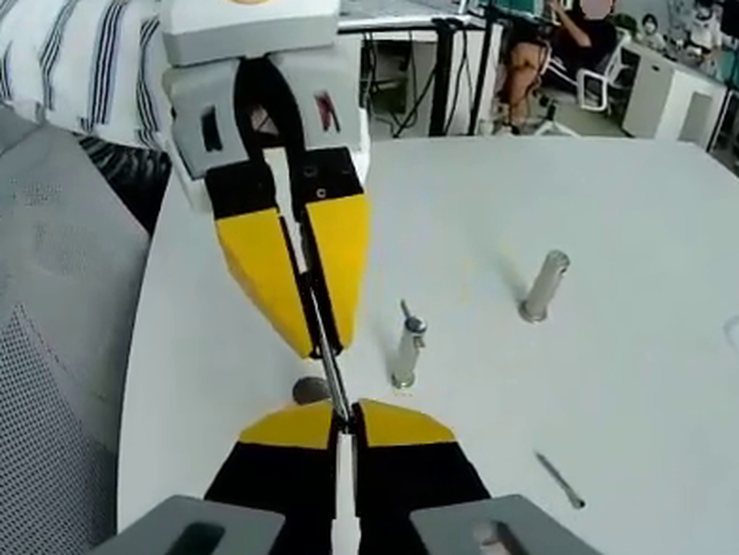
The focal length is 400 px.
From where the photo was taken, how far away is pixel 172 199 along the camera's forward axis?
1.355ft

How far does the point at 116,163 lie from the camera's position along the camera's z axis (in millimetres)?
668

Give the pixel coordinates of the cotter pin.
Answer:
(333, 384)

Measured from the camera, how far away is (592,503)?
0.207 metres

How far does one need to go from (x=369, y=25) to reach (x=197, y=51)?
1.463ft

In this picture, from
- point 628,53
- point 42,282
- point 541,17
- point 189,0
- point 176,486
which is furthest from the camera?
point 628,53

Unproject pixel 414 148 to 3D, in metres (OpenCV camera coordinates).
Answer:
(0.066, -0.179, 0.538)

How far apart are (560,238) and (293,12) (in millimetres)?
375

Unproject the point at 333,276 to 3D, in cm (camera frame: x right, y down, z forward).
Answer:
(-1.1, 0.0, 12.0)

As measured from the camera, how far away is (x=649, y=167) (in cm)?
58.9

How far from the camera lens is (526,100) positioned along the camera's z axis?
2045mm

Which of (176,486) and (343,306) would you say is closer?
(343,306)

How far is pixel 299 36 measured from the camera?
14.3 centimetres

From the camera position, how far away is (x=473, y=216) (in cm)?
42.8

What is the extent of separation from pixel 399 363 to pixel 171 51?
0.219m

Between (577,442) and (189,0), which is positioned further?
(577,442)

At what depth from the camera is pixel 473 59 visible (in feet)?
5.737

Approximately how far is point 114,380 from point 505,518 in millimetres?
319
